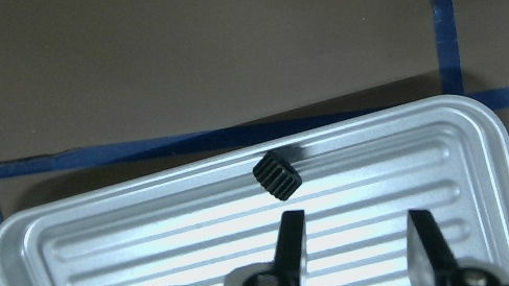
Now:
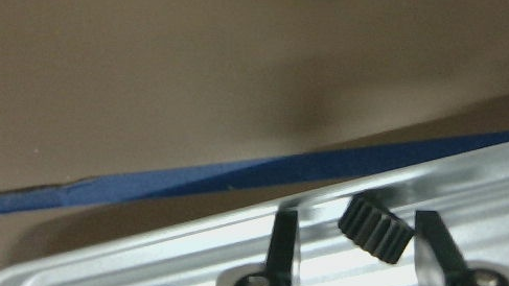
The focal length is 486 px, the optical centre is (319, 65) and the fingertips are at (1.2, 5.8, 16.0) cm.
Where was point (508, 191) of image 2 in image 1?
[364, 150]
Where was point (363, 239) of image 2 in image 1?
[267, 184]
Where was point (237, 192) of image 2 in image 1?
[179, 156]
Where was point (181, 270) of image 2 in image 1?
[142, 213]
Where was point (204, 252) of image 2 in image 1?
[159, 198]
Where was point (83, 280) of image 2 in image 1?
[71, 222]
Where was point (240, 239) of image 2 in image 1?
[185, 188]
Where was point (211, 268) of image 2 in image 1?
[164, 210]
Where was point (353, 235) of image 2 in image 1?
[262, 181]
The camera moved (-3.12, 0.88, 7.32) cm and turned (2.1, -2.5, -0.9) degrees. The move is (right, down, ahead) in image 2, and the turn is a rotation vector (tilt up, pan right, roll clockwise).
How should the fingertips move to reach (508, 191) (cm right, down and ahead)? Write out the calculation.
Same point in image 1: (364, 150)
Lens distortion: small
Corrected for the turn = (364, 150) rotated by (-2.1, 2.5, 0.9) degrees = (384, 170)
Disparity in x = 384 - 508 = -124 px
Pixels from centre = 384 - 319 = 65 px
Depth = (focal length · move right - pixels from centre · move ahead) / disparity = (486 · (-3.12) - 65 · 7.32) / (-124) = (-1516.32 - 475.8) / (-124) = -1992.12 / (-124) = 16.1 cm
Right of the camera = (x - centre x) · depth / focal length = (508 - 319) · 16.1 / 486 = 6.3 cm
Down from the camera = (y - centre y) · depth / focal length = (191 - 65) · 16.1 / 486 = 4.2 cm
Offset = (right, down, depth) - fingertips = (6.3, 4.2, 16.1) - (1.2, 5.8, 16.0) = (5.1, -1.6, 0.1) cm
Is that point where the fingertips would close? no
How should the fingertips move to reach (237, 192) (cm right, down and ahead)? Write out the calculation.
Same point in image 1: (179, 156)
Lens distortion: small
Corrected for the turn = (179, 156) rotated by (-2.1, 2.5, 0.9) degrees = (199, 171)
Disparity in x = 199 - 237 = -38 px
Pixels from centre = 199 - 319 = -120 px
Depth = (focal length · move right - pixels from centre · move ahead) / disparity = (486 · (-3.12) - (-120) · 7.32) / (-38) = (-1516.32 - (-878.4)) / (-38) = -637.92 / (-38) = 16.8 cm
Right of the camera = (x - centre x) · depth / focal length = (237 - 319) · 16.8 / 486 = -2.8 cm
Down from the camera = (y - centre y) · depth / focal length = (192 - 65) · 16.8 / 486 = 4.4 cm
Offset = (right, down, depth) - fingertips = (-2.8, 4.4, 16.8) - (1.2, 5.8, 16.0) = (-4.0, -1.4, 0.8) cm
Is that point where the fingertips would close? maybe
